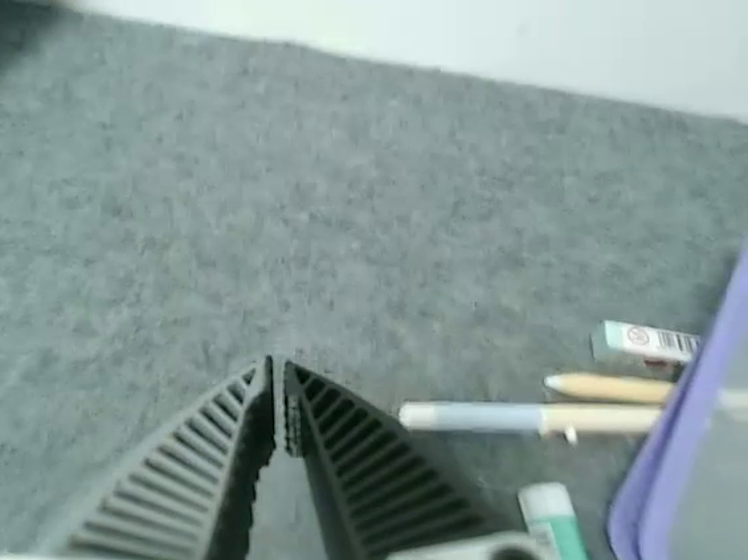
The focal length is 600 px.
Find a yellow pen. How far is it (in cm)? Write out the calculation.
Position in the image: (608, 385)
Opposite edges: (544, 384), (670, 391)
Size in the image = sqrt((670 - 544)^2 + (391 - 384)^2) = 126 px
Actual size ≈ 5.8 cm
Depth = focal length * actual size / size in the image = 600 * 5.8 / 126 = 27.6 cm
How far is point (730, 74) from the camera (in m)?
0.413
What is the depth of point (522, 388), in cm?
28.4
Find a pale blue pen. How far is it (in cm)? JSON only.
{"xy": [497, 419], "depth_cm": 26.4}
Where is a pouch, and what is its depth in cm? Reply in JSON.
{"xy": [644, 528], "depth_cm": 24.2}
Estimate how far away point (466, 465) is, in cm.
25.9
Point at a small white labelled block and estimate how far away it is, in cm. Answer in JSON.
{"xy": [646, 343], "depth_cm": 28.9}
